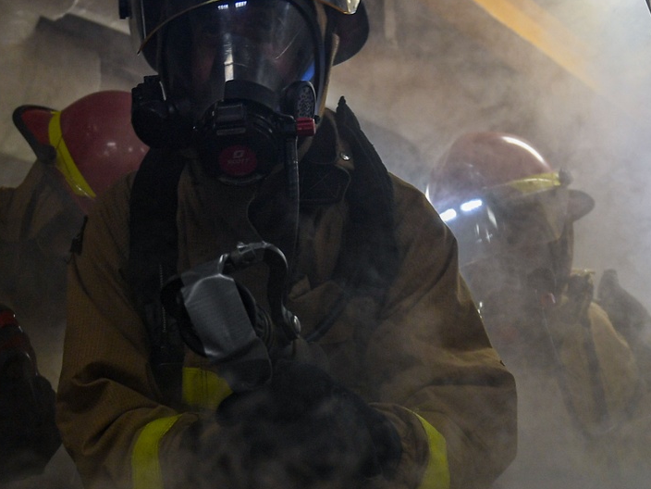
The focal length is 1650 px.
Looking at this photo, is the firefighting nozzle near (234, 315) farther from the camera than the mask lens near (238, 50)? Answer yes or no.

No

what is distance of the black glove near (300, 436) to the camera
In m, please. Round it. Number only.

1.7

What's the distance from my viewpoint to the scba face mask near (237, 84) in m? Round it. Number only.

1.9

